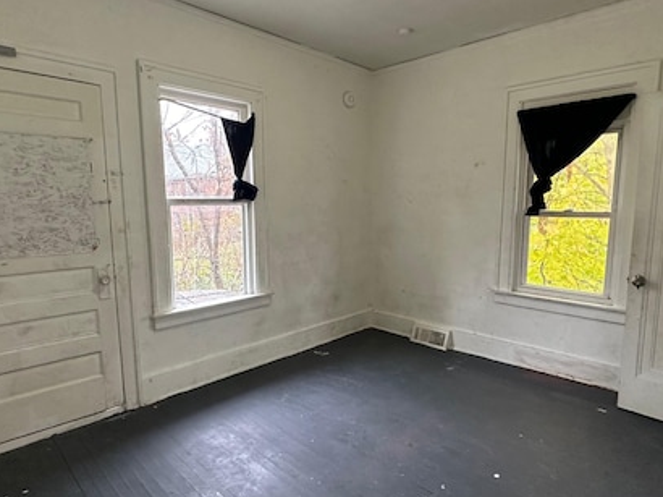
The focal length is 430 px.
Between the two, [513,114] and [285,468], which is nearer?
[285,468]

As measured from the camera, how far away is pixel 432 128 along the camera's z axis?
4.03 metres

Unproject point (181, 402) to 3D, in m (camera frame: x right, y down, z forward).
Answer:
(-1.04, 1.07, 2.94)

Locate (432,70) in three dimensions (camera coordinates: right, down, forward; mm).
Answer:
(922, -1622, 3986)

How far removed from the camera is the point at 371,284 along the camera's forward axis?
467cm

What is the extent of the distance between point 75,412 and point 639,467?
3.20m

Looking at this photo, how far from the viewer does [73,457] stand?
2.30 m

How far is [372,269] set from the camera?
4662 millimetres

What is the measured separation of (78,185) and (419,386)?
2657mm

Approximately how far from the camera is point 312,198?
3978mm

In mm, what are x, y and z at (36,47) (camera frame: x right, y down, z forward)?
(-1624, -1099, 2371)

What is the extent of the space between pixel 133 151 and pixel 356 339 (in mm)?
2642

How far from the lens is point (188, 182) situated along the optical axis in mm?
3134

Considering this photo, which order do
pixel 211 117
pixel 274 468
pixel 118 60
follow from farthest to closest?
1. pixel 211 117
2. pixel 118 60
3. pixel 274 468

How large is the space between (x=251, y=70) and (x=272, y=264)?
157cm

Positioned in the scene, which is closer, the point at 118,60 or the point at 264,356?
the point at 118,60

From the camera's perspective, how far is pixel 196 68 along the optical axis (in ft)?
10.0

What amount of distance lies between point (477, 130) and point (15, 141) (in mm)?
3308

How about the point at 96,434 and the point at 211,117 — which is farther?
the point at 211,117

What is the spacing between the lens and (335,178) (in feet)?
13.7

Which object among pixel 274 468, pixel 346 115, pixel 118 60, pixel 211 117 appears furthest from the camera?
pixel 346 115

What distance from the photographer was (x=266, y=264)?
3.62 meters

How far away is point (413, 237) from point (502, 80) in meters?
1.56
